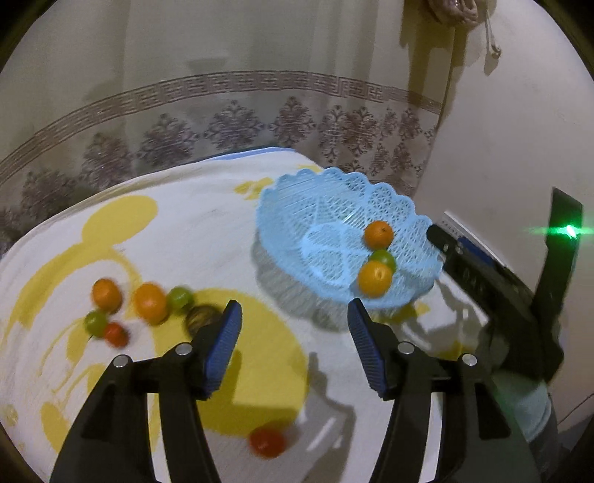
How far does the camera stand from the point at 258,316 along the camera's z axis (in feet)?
0.69

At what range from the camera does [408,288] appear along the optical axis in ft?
0.68

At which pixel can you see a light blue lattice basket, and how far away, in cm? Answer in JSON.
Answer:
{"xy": [297, 216], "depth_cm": 29.3}

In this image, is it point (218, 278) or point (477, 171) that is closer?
point (218, 278)

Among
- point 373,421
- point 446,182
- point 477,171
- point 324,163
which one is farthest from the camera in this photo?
point 446,182

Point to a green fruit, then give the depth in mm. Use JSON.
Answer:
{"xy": [384, 258], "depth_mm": 234}

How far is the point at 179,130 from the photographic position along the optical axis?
0.40 m

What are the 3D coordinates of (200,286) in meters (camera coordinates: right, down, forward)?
(-0.101, 0.045, 0.229)

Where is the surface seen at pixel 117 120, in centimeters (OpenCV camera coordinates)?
(-35.0, -24.5, 29.7)

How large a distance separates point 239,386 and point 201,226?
20.7 centimetres

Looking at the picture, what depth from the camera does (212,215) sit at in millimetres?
303

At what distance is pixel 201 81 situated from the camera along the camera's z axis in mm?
348

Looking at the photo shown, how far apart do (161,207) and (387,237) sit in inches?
13.15

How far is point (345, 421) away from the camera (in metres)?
0.14

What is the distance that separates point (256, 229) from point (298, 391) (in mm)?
197

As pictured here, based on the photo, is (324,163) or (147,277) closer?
(147,277)

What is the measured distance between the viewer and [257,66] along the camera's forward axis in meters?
0.38

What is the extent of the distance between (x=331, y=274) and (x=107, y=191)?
41.7 cm

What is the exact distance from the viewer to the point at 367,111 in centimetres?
49.9
